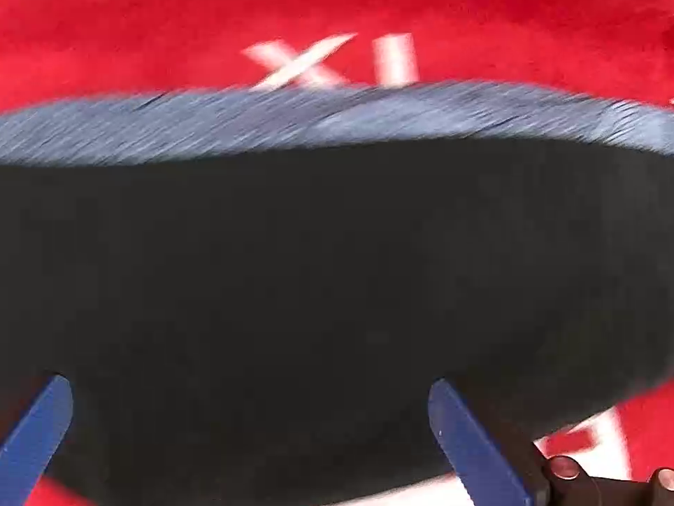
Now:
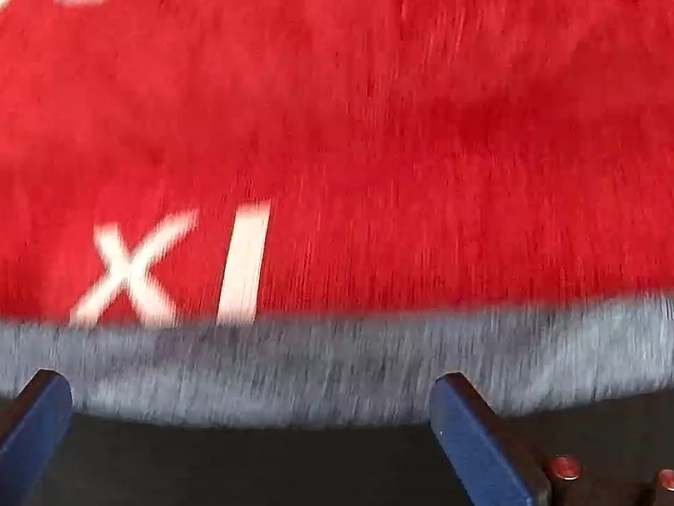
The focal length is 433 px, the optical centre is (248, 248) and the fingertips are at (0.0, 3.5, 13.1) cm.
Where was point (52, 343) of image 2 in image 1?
[233, 103]
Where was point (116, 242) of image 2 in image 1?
[276, 50]
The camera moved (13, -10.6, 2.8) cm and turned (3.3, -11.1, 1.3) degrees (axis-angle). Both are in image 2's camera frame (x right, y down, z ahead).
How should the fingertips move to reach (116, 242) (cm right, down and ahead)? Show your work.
In image 1: (276, 50)
Lens distortion: significant, but it mostly cancels in the depth
Without the rotation = (276, 50) rotated by (-3.3, 11.1, -1.3) degrees = (356, 72)
Disparity in x = 356 - 116 = 240 px
Pixels from centre = 356 - 248 = 108 px
Depth = (focal length * move right - pixels from centre * move ahead) / disparity = (433 * 13 - 108 * 2.8) / 240 = (5629 - 302.4) / 240 = 5326.6 / 240 = 22.2 cm
Right of the camera: about -7.0 cm
Down from the camera: about -0.3 cm
Offset = (right, down, depth) - fingertips = (-7.0, -0.3, 22.2) - (0.0, 3.5, 13.1) = (-7.0, -3.8, 9.1) cm
Between the fingers? no
